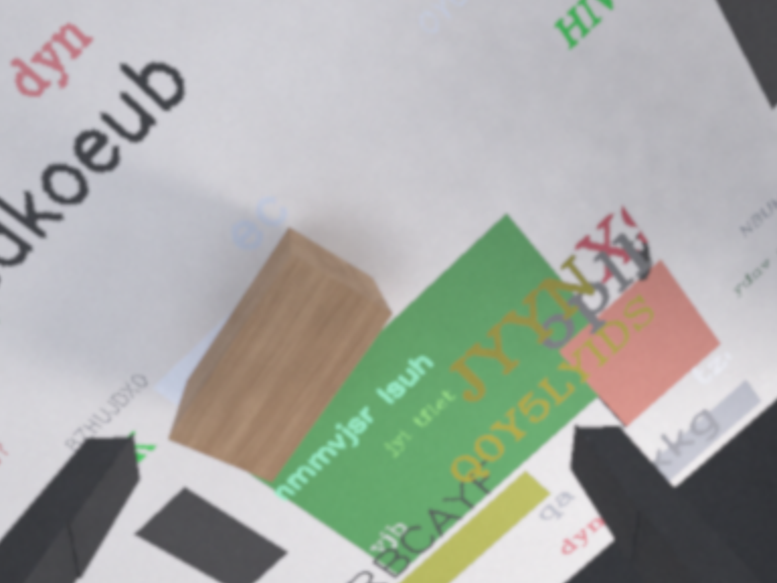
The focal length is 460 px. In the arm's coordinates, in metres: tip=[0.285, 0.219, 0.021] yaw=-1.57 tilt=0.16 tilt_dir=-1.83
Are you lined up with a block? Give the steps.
Block: at (280, 357)
Where the gripper would land: (341, 384)
Error right in the image ≈ -0.017 m
Error up in the image ≈ 0.011 m
Image right, in the arm's axes = (cos(yaw), sin(yaw)) = (cos(-1.57), sin(-1.57)) = (0.001, -1.000)
Image up, in the arm's axes = (-sin(yaw), cos(yaw)) = (1.000, 0.001)
Move = error right × image right + error up × image up = -0.017 × (0.001, -1.000) + 0.011 × (1.000, 0.001) = (0.011, 0.017) m
Target = tip + move = (0.285, 0.219) + (0.011, 0.017) = (0.296, 0.236) m
Distance to move = √(0.011² + 0.017²) = 0.02025 m
Lined up (within 0.02 m)? 0.02025 ≥ 0.02, so no
